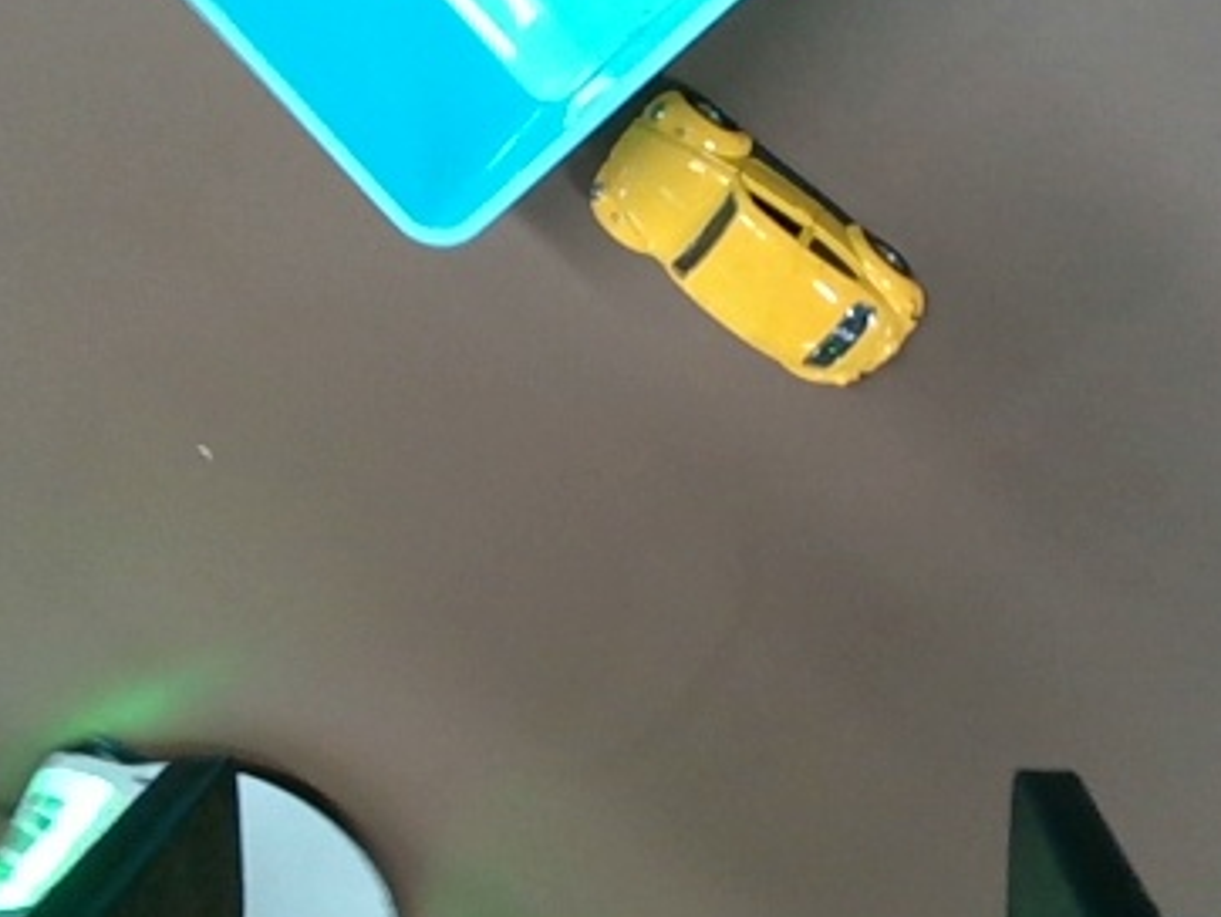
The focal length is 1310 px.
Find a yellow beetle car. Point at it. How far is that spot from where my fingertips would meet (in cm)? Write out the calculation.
Where the fingertips would meet: pixel (626, 842), depth: about 16.4 cm
Yellow beetle car: pixel (814, 291), depth: about 38.0 cm
Ahead = object depth - fingertip depth = 38.0 - 16.4 = 21.6 cm
Right of the fingertips: about 4.1 cm
Down from the fingertips: about -7.9 cm
Total distance = sqrt(ahead^2 + right^2 + down^2) = sqrt(21.6^2 + 4.1^2 + (-7.9)^2) = 23.4 cm
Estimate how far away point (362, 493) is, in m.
0.471
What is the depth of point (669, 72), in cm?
39.6
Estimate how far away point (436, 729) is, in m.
0.508
